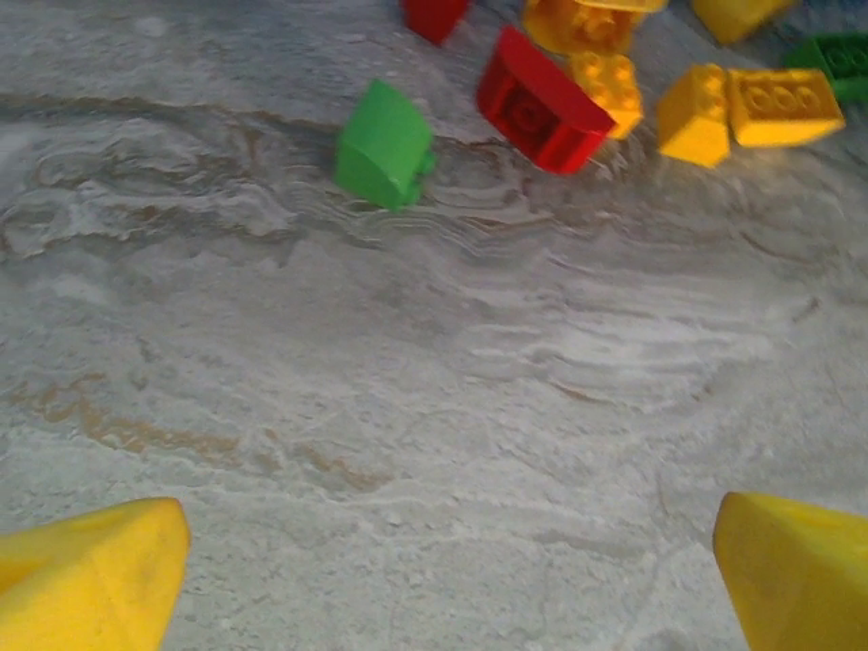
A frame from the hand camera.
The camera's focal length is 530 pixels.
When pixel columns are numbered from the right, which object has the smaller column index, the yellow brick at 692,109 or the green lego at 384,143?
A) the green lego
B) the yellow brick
B
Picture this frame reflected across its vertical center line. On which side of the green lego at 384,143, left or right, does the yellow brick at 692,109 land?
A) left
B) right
A
